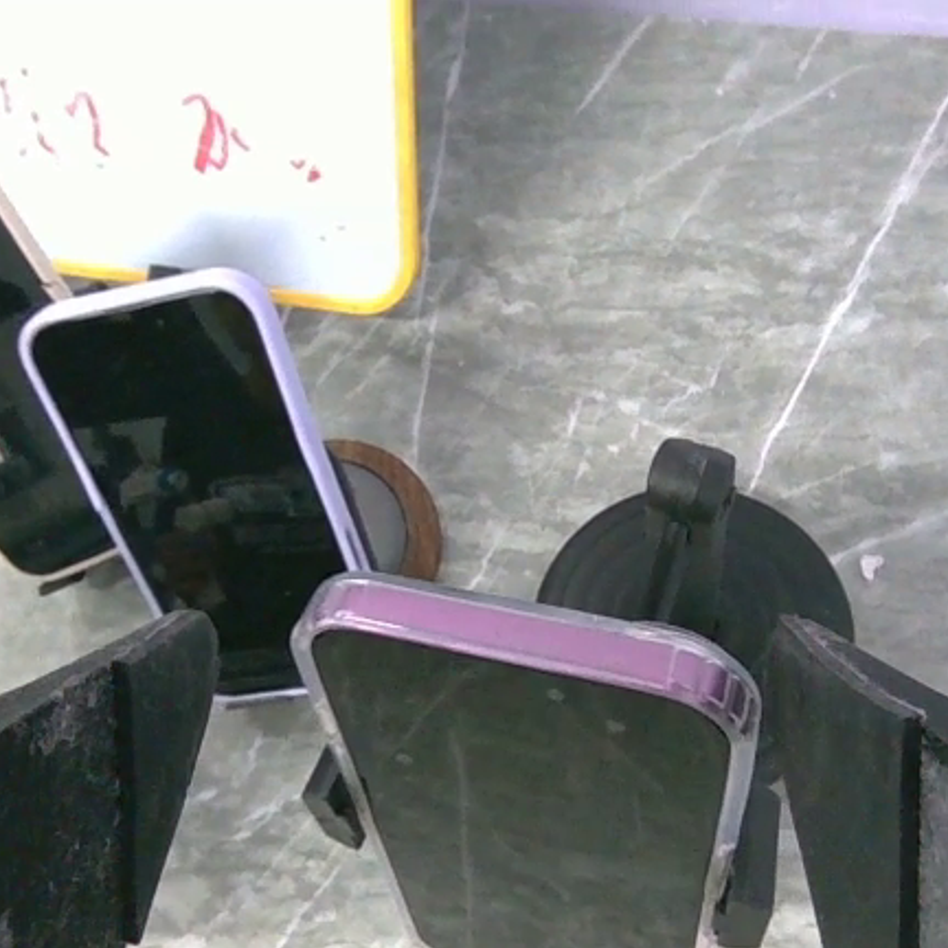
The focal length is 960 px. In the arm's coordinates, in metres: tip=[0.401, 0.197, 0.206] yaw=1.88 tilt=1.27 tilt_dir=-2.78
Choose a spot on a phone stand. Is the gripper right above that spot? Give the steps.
Phone stand: pixel (797, 567)
Where the gripper would land: (489, 637)
Gap right in the image ≈ 0.073 m
Gap up in the image ≈ 0.072 m
Image right, in the arm's axes = (cos(yaw), sin(yaw)) = (cos(1.88), sin(1.88)) = (-0.304, 0.953)
Image up, in the arm's axes = (-sin(yaw), cos(yaw)) = (-0.953, -0.304)
Move = gap right × image right + gap up × image up = 0.073 × (-0.304, 0.953) + 0.072 × (-0.953, -0.304) = (-0.091, 0.048) m
Goal = tip + move = (0.401, 0.197) + (-0.091, 0.048) = (0.310, 0.245) m
Distance to move = √((-0.091)² + 0.048²) = 0.103 m
Lined up (within 0.02 m)? 0.103 ≥ 0.02, so no
